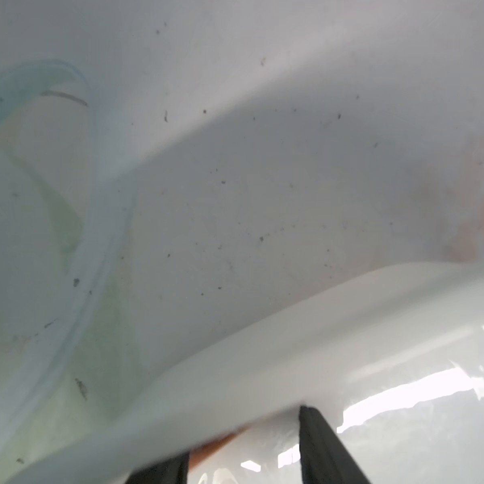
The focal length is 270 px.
hand move to the battery @ <218, 444>	left 1 cm, down 1 cm and back 0 cm
